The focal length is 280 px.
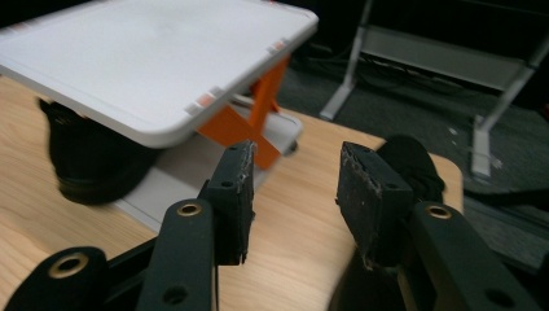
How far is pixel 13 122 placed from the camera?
1.431 ft

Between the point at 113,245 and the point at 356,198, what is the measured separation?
0.304m

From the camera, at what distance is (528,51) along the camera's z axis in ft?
3.847

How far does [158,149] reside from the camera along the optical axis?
0.381m

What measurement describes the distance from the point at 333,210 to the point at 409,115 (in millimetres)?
1375

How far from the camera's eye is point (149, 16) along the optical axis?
1.027ft

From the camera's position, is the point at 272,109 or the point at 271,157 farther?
the point at 272,109

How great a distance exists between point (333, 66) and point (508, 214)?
124.2cm

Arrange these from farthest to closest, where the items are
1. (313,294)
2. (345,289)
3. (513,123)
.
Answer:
(513,123)
(313,294)
(345,289)

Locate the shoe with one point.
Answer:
[407, 161]

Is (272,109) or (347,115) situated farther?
(347,115)

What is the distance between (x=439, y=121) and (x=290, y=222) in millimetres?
1472

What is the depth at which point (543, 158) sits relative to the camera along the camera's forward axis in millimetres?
1324

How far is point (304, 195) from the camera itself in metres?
0.357

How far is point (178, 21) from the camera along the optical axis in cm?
30.4

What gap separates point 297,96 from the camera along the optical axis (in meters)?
1.619

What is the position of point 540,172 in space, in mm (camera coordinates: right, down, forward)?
(1198, 80, 1257)

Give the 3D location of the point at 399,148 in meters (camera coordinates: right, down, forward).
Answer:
(0.150, -0.008, 0.336)
